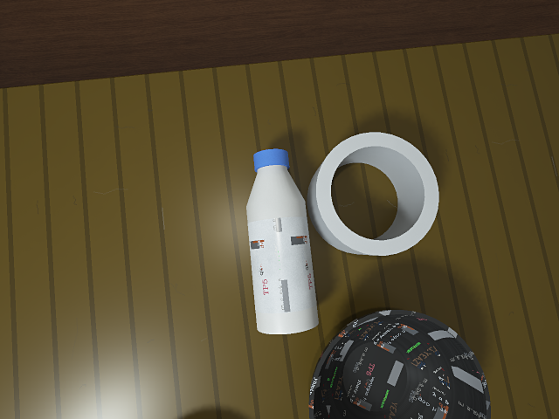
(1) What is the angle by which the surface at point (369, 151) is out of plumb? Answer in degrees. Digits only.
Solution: 0
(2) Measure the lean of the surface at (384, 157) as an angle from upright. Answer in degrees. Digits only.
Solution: 0
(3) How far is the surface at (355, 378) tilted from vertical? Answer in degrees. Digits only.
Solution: 90
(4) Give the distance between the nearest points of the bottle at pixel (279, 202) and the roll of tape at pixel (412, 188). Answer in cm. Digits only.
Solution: 0.6
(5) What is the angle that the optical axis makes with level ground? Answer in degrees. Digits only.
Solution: 82
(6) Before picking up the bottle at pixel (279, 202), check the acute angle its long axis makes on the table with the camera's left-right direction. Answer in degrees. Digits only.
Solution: 84
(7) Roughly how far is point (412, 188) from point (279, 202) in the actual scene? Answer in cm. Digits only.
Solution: 11.9
